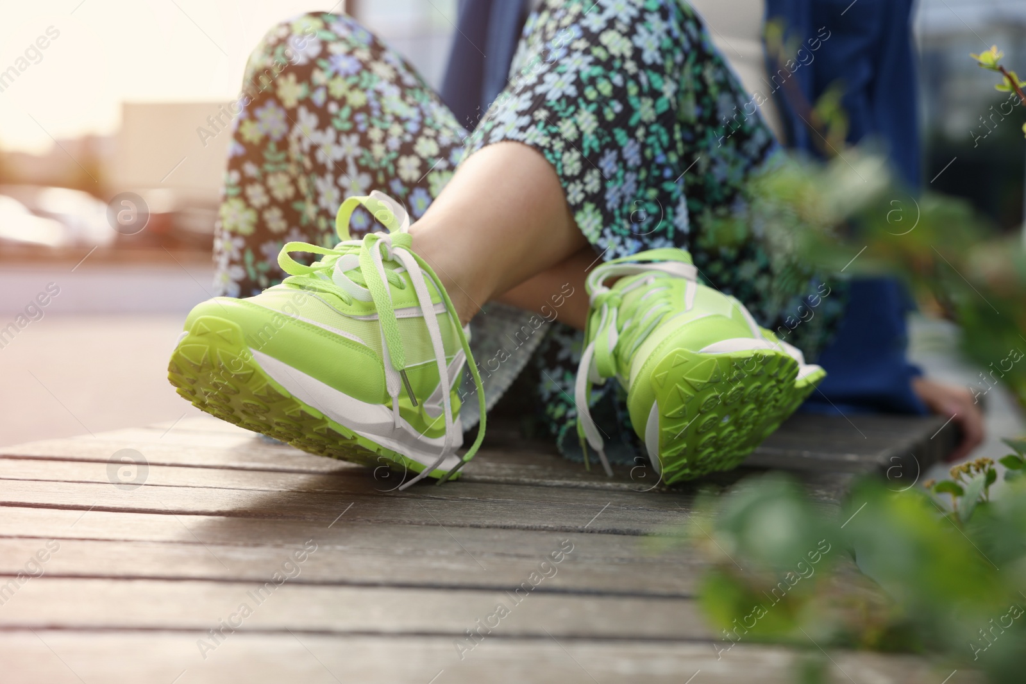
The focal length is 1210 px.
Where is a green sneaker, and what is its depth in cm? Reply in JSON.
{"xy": [340, 355], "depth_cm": 86.0}
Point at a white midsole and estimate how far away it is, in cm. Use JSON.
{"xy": [358, 415], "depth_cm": 86.7}
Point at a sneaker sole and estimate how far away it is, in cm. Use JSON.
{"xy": [266, 398], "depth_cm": 83.6}
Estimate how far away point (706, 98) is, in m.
1.161
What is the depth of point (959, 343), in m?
0.441
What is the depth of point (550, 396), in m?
1.121
